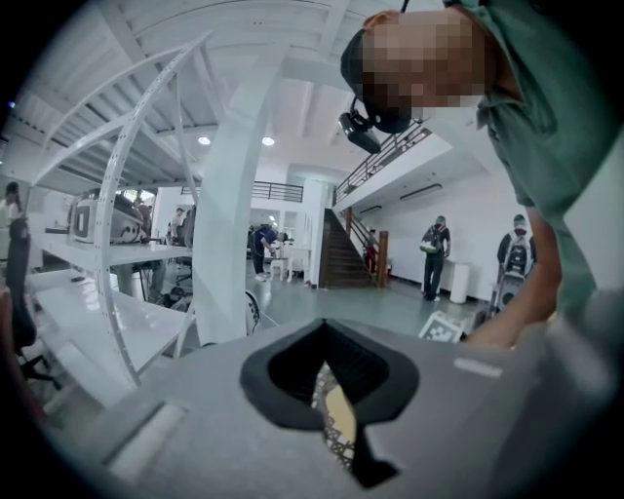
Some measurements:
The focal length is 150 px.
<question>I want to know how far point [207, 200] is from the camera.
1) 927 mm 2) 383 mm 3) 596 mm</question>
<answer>3)</answer>
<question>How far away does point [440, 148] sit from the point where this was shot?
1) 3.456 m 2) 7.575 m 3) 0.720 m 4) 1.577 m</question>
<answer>4)</answer>
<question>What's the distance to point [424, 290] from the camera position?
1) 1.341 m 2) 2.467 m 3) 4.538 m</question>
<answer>2)</answer>
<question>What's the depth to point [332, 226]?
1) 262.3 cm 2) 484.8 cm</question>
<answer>2)</answer>
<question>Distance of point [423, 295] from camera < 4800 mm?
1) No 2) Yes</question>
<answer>2)</answer>
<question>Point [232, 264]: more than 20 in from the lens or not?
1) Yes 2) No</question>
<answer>1)</answer>
